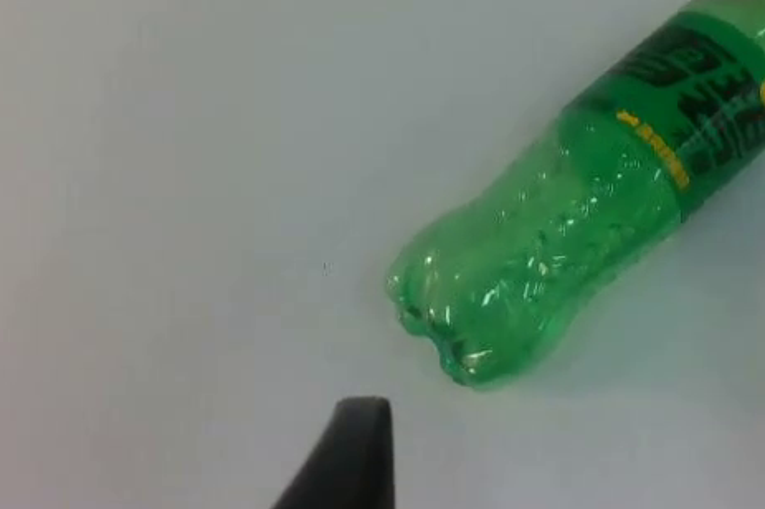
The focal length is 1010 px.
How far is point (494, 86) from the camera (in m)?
0.428
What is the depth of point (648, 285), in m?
0.392
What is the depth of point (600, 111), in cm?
35.7
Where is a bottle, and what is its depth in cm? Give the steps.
Location: (496, 278)
Edge pixels: (598, 82), (701, 202)
Size in the image = √((701 - 598)² + (202 - 82)²) = 158 px
True size ≈ 5.7 cm
Distance = focal length · true size / size in the image = 1010 · 5.7 / 158 = 36.4 cm
